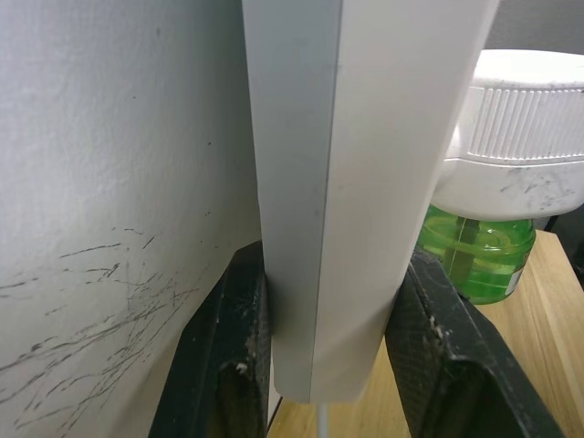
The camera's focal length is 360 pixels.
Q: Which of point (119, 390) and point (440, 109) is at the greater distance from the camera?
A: Point (119, 390).
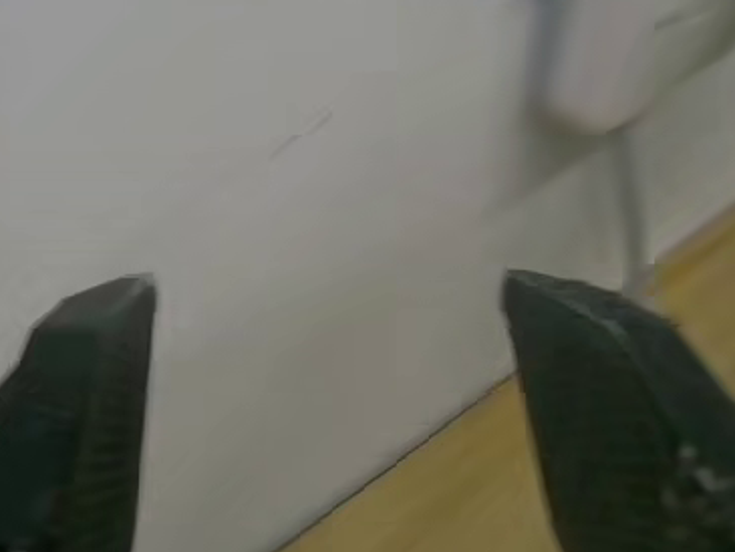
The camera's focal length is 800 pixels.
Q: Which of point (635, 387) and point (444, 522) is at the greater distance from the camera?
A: Point (444, 522).
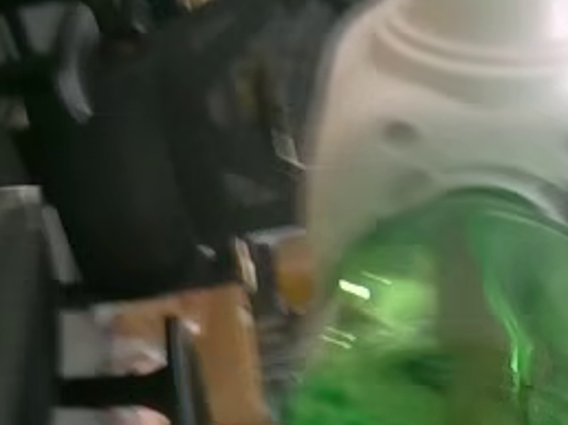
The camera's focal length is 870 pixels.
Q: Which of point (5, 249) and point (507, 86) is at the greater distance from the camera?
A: Point (507, 86).
